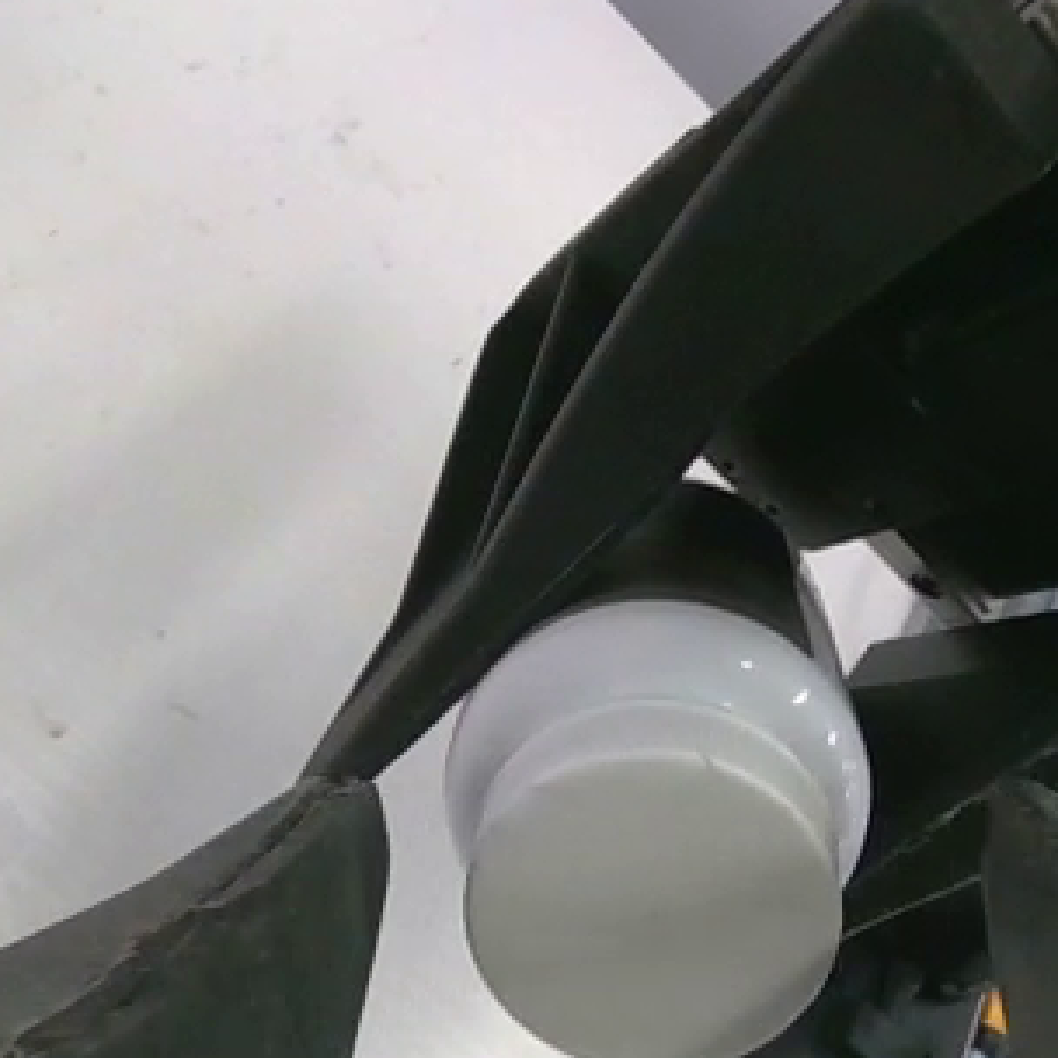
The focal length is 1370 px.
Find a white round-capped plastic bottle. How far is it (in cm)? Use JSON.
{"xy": [656, 784], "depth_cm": 13.5}
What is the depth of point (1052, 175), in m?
0.143
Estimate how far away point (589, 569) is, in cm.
16.0
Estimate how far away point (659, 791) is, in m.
0.135
